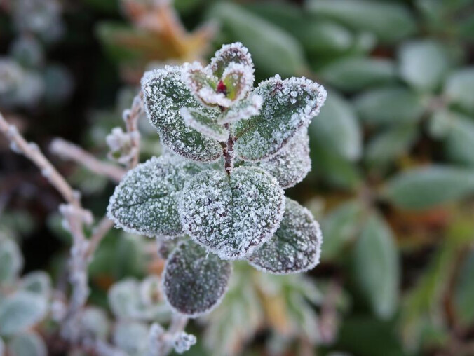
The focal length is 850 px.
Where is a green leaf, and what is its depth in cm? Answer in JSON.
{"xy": [305, 27], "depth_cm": 24.8}
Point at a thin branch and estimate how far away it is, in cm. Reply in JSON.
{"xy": [85, 159], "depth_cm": 16.1}
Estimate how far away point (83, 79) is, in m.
0.274
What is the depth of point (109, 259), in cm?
21.7
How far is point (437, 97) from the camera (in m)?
0.254
